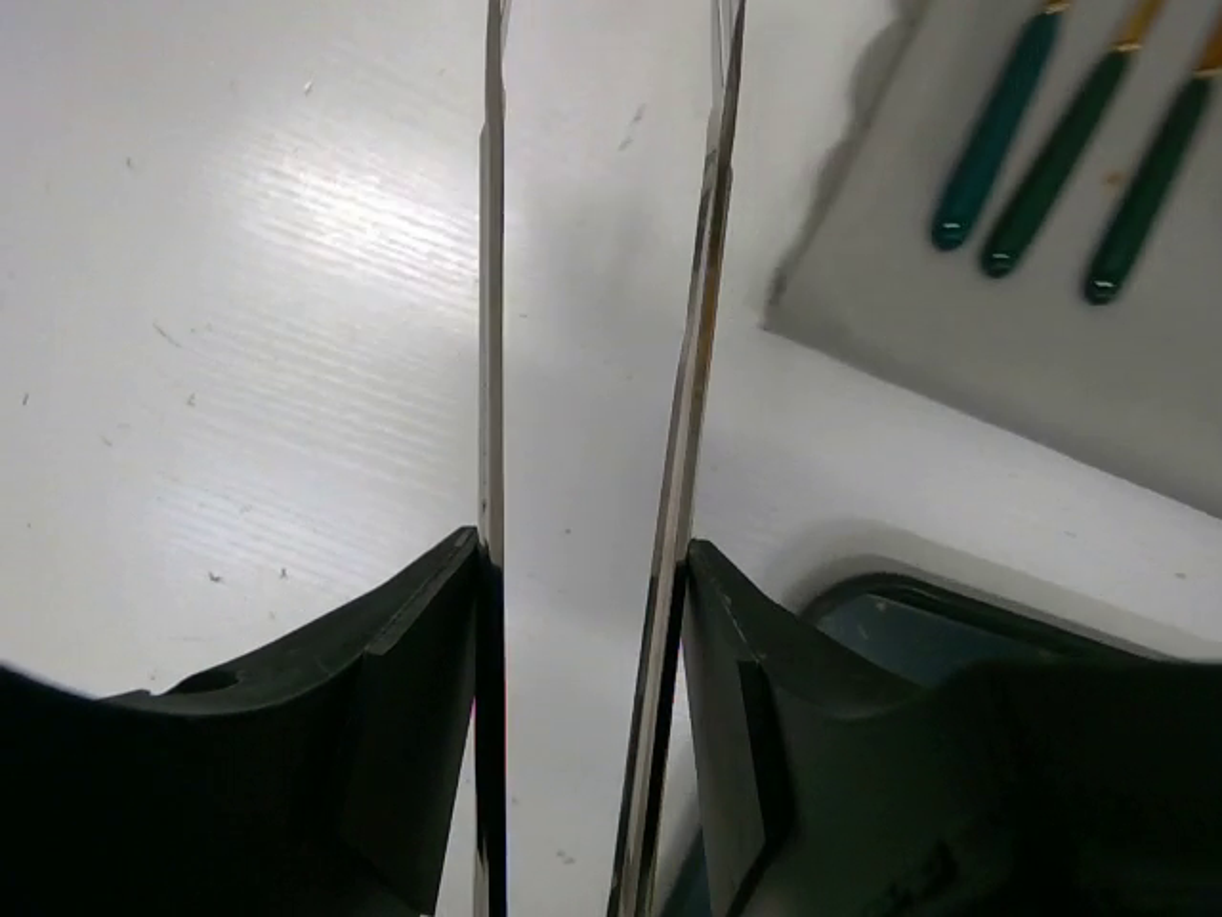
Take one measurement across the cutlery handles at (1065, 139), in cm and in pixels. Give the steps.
True size ≈ 8.5 cm
Endpoints: (990, 276), (1115, 51)
Size in the image = √((1115 − 990)² + (276 − 51)²) = 257 px
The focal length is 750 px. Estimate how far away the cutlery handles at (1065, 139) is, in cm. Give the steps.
Distance from the camera = focal length × true size ÷ size in the image = 750 × 8.5 ÷ 257 = 24.8 cm
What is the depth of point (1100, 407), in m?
0.29
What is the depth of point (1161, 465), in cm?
29.9
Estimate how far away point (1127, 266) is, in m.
0.27
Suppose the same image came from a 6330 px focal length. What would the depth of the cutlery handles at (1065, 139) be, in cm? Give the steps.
Distance from the camera = focal length × true size ÷ size in the image = 6330 × 8.5 ÷ 257 = 209.4 cm
